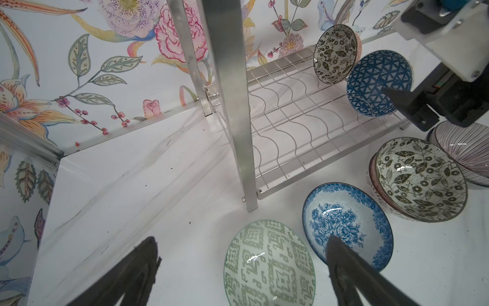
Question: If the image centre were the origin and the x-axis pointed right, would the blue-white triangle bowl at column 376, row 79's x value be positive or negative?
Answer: positive

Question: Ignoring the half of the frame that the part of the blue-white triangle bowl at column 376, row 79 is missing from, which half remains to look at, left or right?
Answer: right

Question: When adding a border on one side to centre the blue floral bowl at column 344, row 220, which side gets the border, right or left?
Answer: right

